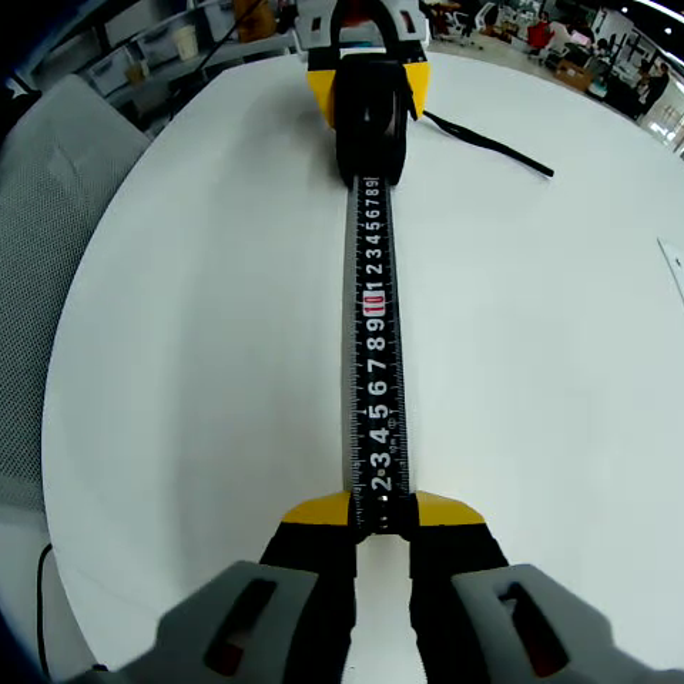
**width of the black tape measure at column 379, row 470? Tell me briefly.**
The estimated width of the black tape measure at column 379, row 470 is 0.021 meters.

